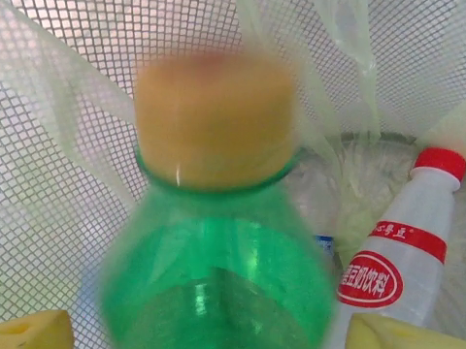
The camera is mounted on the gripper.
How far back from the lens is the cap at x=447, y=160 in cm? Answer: As far as I can tell, the cap at x=447, y=160 is 25 centimeters from the camera.
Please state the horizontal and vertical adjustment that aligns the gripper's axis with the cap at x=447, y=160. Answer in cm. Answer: In the gripper's own frame, pointing the fingers straight at the cap at x=447, y=160 calls for a shift of 16 centimeters right and 2 centimeters down.
